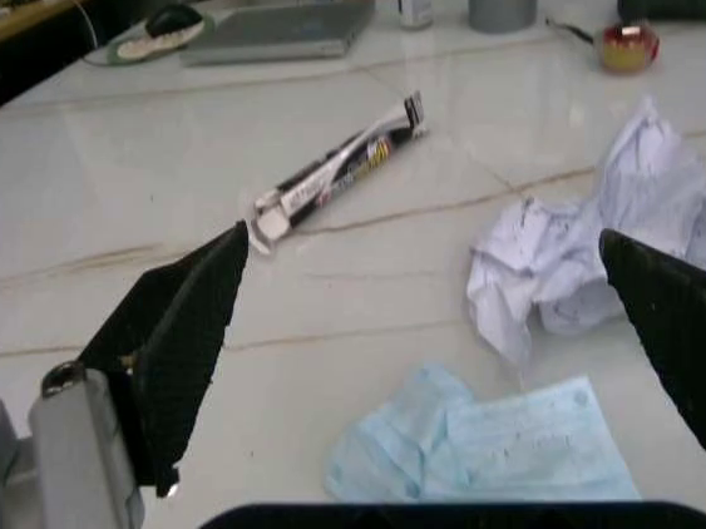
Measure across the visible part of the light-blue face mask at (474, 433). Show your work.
True size ≈ 14.2 cm
Opposite edges: (343, 434), (608, 432)
Size in pixels = √((608 − 343)² + (434 − 432)²) = 265 px
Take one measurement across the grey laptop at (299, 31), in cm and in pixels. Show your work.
True size ≈ 31.0 cm
Opposite edges: (193, 41), (366, 25)
Size in pixels = √((366 − 193)² + (41 − 25)²) = 174 px
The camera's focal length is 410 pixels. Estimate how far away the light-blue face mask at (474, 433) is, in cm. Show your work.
Distance from the camera = focal length × true size ÷ size in pixels = 410 × 14.2 ÷ 265 = 22.0 cm
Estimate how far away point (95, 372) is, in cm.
6.9
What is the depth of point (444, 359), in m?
0.258
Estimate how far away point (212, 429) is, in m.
0.248
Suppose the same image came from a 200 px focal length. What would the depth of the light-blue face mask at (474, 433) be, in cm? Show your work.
Distance from the camera = focal length × true size ÷ size in pixels = 200 × 14.2 ÷ 265 = 10.7 cm
